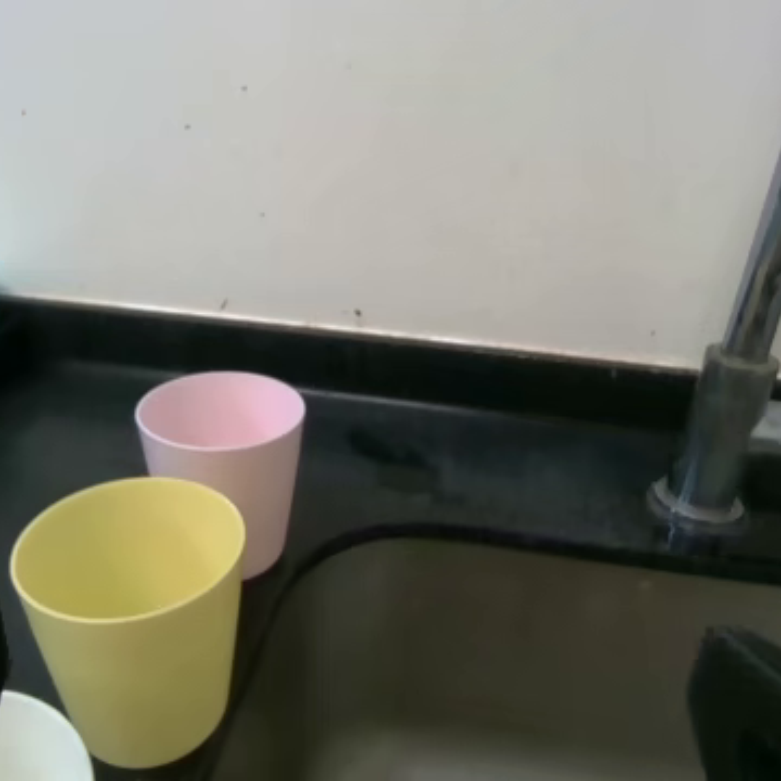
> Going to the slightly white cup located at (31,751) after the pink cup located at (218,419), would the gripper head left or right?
left
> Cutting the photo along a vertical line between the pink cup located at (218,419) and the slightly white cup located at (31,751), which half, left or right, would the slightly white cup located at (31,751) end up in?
left
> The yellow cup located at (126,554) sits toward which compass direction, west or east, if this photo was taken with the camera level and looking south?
east
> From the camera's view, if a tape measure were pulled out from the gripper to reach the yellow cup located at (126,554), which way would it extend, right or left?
left
